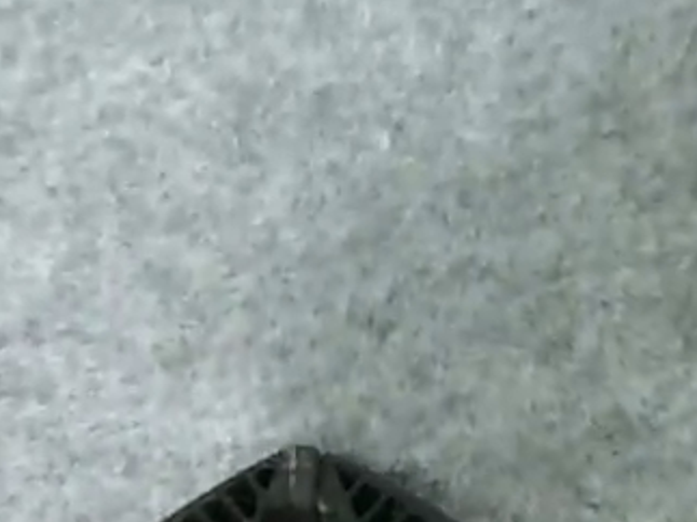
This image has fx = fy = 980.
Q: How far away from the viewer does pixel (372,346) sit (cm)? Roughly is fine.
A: 13 centimeters
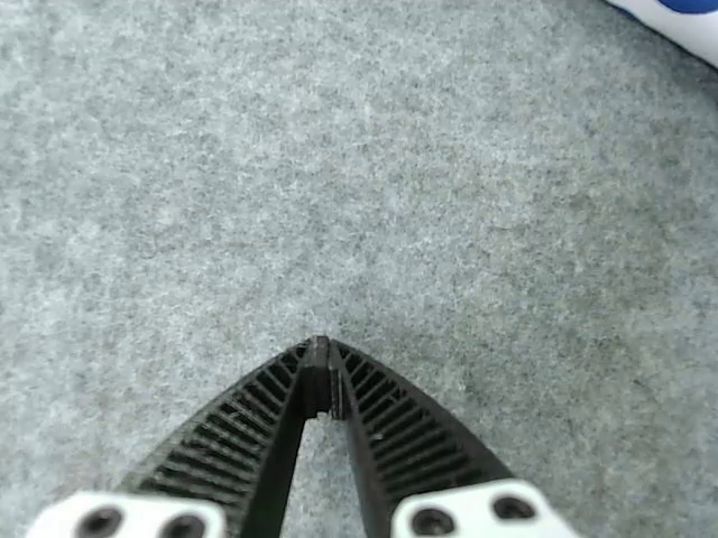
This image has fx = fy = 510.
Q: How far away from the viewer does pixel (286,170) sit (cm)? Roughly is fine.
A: 14 centimeters
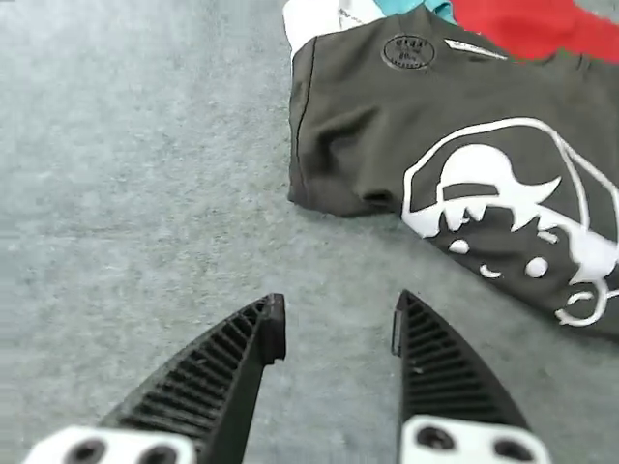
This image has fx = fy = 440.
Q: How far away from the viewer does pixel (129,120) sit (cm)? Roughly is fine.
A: 34 centimeters
